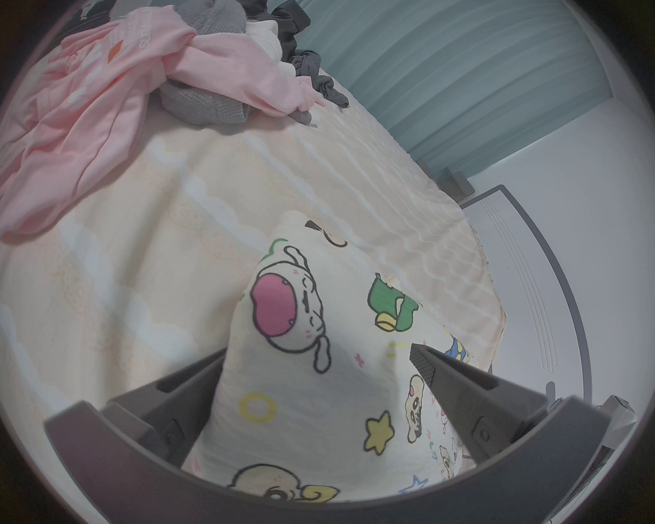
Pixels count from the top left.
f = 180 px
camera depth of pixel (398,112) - 91.5 centimeters
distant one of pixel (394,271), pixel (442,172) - pixel (442,172)
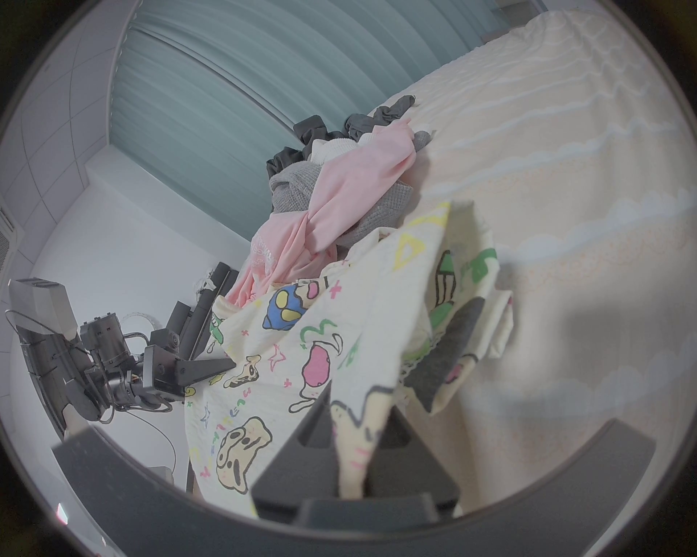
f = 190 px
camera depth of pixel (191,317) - 157.9 centimeters
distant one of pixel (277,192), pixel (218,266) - pixel (218,266)
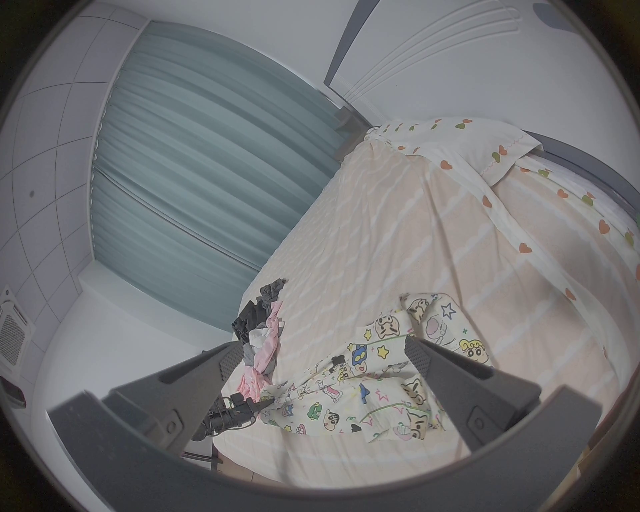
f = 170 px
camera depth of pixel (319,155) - 135.8 centimeters
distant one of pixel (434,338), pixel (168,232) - pixel (168,232)
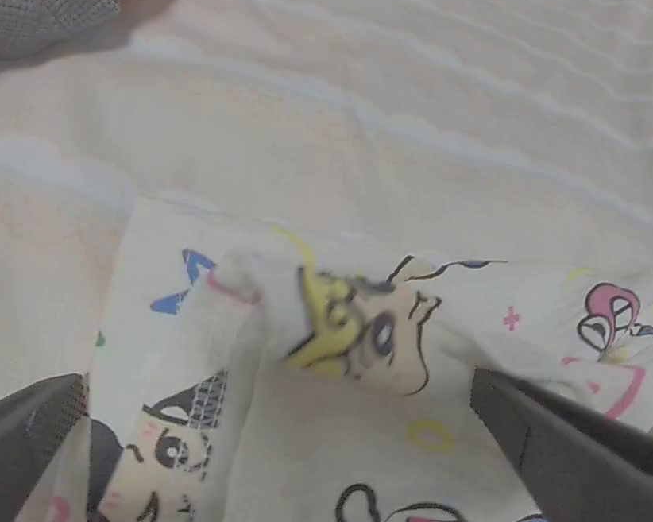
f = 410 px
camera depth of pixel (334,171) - 15.1 centimeters
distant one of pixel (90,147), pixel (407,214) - pixel (407,214)
